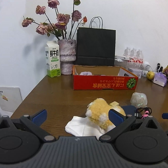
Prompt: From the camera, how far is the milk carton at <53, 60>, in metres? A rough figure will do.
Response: Approximately 0.57 m.

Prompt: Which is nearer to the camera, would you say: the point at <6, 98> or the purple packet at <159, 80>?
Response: The purple packet at <159, 80> is closer to the camera.

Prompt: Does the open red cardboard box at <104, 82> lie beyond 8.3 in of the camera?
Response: Yes.

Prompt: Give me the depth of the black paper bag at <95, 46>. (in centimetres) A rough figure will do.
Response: Somewhere near 60 cm.

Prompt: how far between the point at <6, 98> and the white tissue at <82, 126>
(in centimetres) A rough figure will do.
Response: I'd say 104 cm.

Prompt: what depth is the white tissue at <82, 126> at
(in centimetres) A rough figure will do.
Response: Depth: 22 cm.

